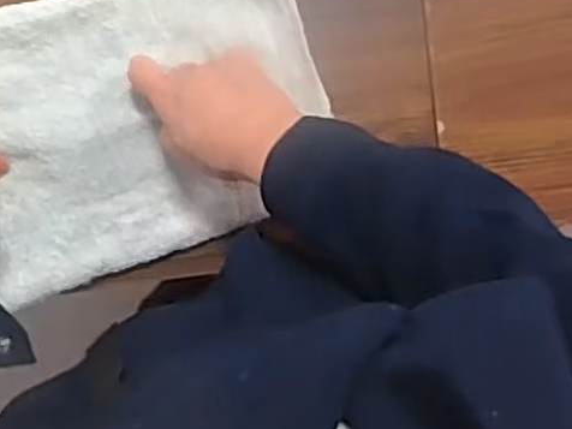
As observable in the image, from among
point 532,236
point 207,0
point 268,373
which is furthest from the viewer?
point 207,0

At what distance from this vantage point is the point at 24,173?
2.118ft

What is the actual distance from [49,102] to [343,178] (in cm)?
26.8

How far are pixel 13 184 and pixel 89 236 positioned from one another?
0.222 feet

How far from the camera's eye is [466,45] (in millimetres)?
675

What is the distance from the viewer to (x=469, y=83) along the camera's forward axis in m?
0.679

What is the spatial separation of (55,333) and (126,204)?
0.132m

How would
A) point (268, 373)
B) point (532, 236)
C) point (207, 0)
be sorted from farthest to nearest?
point (207, 0) > point (532, 236) > point (268, 373)

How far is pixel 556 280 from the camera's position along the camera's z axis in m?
0.396

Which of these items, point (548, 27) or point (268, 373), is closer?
point (268, 373)

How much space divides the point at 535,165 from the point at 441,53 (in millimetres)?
119

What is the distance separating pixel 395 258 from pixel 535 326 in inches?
6.88

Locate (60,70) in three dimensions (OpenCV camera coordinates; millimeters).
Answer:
(-167, -107, 641)

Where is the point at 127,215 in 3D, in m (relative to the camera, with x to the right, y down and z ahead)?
(-0.120, 0.001, 0.656)

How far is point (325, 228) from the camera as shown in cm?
48.2

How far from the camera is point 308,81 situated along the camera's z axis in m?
0.649

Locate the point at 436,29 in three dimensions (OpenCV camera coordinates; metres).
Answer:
(0.116, -0.143, 0.672)

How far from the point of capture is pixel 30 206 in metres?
0.650

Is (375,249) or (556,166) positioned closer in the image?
(375,249)

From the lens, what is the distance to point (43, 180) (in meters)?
0.647

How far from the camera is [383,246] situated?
1.503ft

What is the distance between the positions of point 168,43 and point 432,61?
20.3cm
